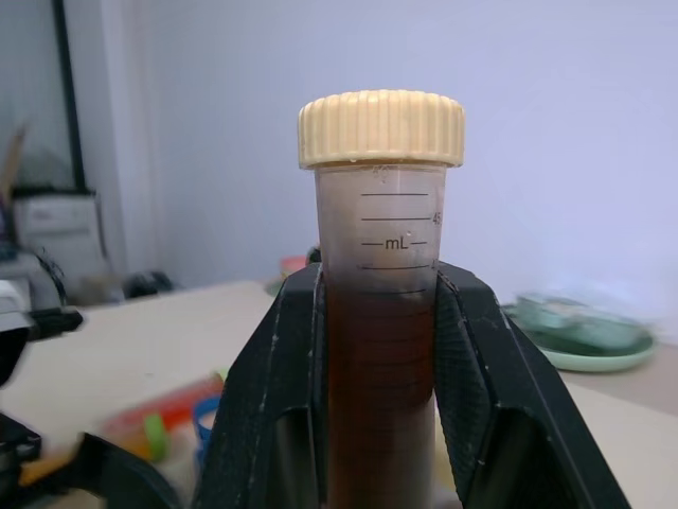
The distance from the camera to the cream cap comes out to 7.0 cm.
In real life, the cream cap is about 3.1 cm long.
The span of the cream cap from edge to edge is 1.1 cm.
